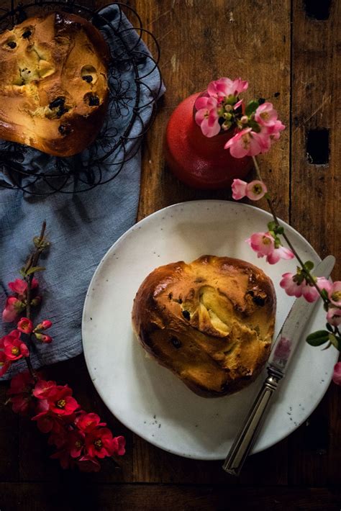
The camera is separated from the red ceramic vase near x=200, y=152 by 70.7 cm.
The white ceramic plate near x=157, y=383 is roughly 22.8 cm across.
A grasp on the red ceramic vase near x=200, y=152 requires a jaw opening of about 7.9 cm.
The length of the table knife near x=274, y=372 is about 21.2 cm.
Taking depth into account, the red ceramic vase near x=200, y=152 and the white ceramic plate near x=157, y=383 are 21.3 cm apart.
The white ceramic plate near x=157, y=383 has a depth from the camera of 74.0 cm.
